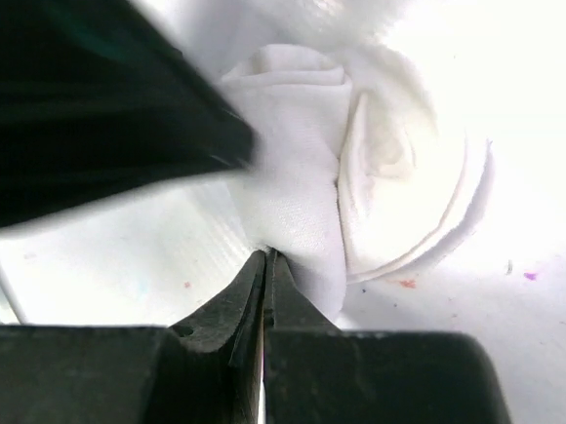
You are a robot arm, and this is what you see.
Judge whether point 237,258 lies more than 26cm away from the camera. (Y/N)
N
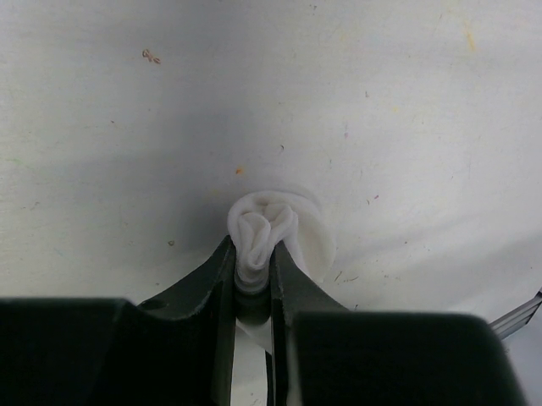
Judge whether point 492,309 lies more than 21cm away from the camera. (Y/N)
Y
